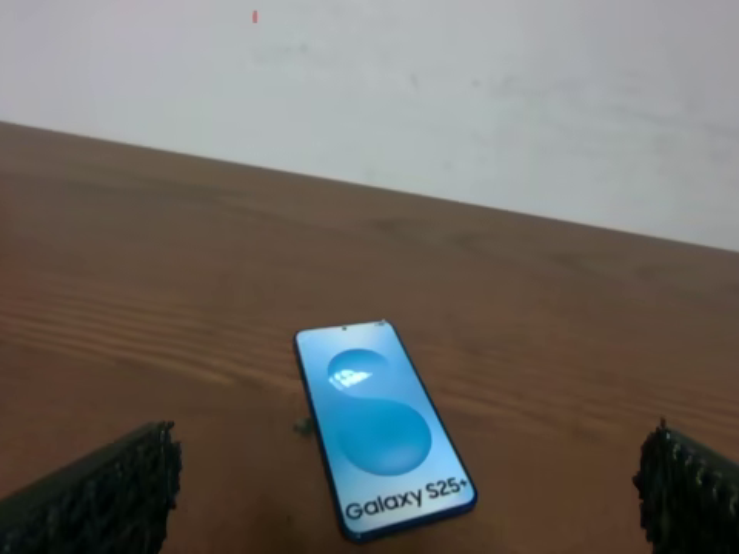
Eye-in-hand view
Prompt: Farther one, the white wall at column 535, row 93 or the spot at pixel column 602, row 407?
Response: That's the white wall at column 535, row 93.

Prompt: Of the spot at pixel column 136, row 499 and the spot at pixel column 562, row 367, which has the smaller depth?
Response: That would be the spot at pixel column 136, row 499.

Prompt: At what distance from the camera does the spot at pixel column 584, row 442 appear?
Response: The camera is 313 millimeters from the spot at pixel column 584, row 442.

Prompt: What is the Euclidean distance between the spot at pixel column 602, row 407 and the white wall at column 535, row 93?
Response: That's roughly 354 millimeters.

